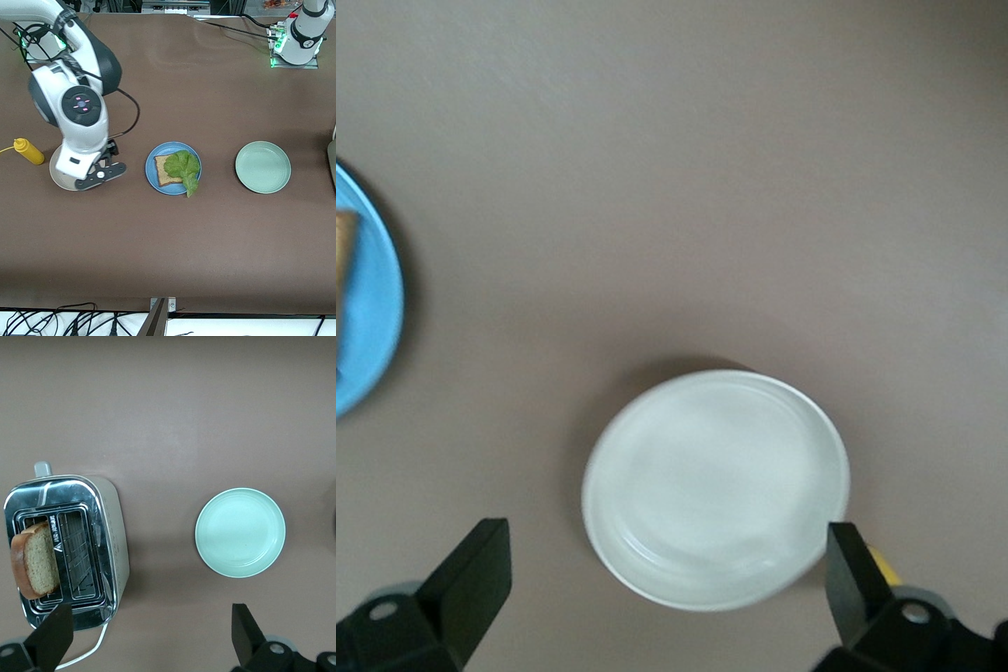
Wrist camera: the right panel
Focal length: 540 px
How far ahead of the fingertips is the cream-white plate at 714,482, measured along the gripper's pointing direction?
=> For the fingertips to be even with the cream-white plate at 714,482, the arm must advance 24.9 cm.
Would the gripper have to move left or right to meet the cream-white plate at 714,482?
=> For alignment with the cream-white plate at 714,482, the direction of travel is right.
